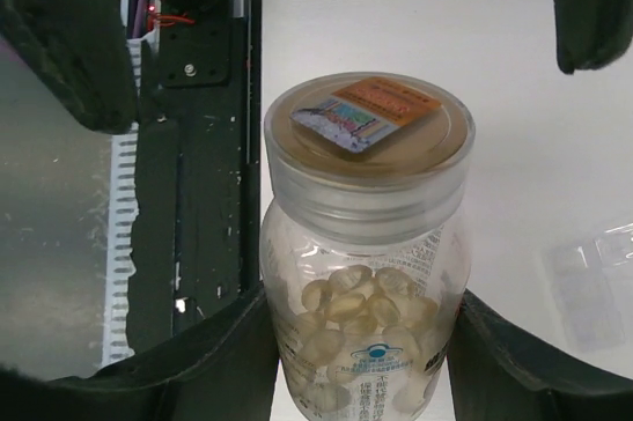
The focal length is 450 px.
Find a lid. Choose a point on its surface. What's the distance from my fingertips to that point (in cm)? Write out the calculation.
Where the fingertips would meet: pixel (363, 291), depth ≈ 14.9 cm
Lid: pixel (389, 191), depth ≈ 7.7 cm
Ahead = object depth − fingertip depth = 7.7 − 14.9 = -7.2 cm
Right of the fingertips ≈ 0.6 cm
Down from the fingertips ≈ -2.6 cm
Total distance = √(ahead² + right² + down²) = √((-7.2)² + 0.6² + (-2.6)²) = 7.7 cm
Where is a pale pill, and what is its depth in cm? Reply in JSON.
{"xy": [317, 292], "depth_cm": 9.7}
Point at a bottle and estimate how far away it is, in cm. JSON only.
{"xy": [366, 249], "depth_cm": 8.7}
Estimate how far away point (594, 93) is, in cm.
38.9
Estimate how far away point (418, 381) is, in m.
0.12
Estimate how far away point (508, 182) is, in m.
0.39
